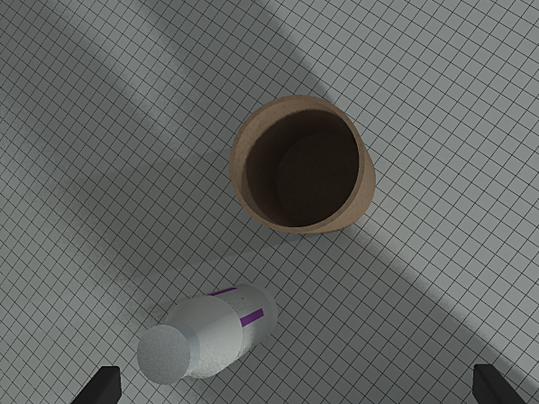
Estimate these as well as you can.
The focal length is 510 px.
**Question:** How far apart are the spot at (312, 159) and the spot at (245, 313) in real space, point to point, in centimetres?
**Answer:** Approximately 13.2 centimeters

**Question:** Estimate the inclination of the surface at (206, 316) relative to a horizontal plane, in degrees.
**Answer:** Approximately 70°

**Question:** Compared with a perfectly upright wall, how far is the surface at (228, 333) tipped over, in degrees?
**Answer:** Approximately 20°

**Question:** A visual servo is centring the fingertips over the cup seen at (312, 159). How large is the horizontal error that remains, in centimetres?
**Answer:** Approximately 8.7 centimeters

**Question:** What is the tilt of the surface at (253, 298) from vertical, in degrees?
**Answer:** Approximately 0°

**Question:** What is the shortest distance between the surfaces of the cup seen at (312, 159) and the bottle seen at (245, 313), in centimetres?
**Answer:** Approximately 5.5 centimeters

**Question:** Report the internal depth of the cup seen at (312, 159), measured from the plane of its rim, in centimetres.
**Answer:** Approximately 9.8 centimeters

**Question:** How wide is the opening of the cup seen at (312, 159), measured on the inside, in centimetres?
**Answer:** Approximately 7.5 centimeters

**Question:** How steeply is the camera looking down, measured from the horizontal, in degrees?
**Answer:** Approximately 74°

